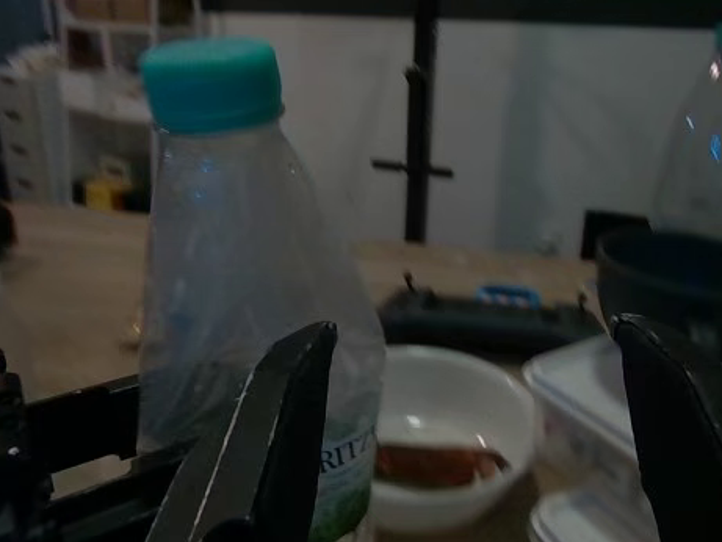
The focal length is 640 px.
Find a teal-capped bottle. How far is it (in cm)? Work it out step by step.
Location: (254, 328)
Opposite edges: (145, 293), (367, 294)
Apparent size = sqrt((367 - 145)**2 + (294 - 293)**2) = 222 px
True size ~ 6.0 cm
Distance = focal length * true size / apparent size = 640 * 6.0 / 222 = 17.3 cm
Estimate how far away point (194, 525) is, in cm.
6.6
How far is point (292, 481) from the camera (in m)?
0.081
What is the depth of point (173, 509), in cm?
6.8
